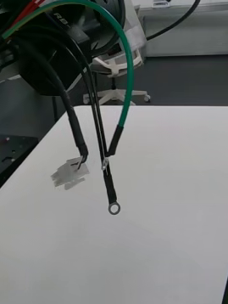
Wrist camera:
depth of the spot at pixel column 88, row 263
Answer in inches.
21.7 inches
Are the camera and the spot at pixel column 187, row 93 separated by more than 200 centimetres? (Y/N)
Y
